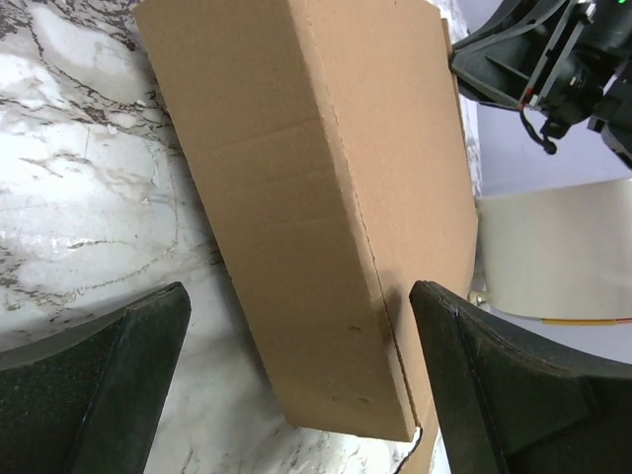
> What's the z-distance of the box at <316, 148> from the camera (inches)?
4.6 in
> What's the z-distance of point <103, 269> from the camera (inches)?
5.2 in
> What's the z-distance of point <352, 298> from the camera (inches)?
5.2 in
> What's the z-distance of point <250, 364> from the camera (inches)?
7.4 in
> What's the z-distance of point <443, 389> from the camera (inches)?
4.6 in
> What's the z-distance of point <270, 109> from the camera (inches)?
4.6 in
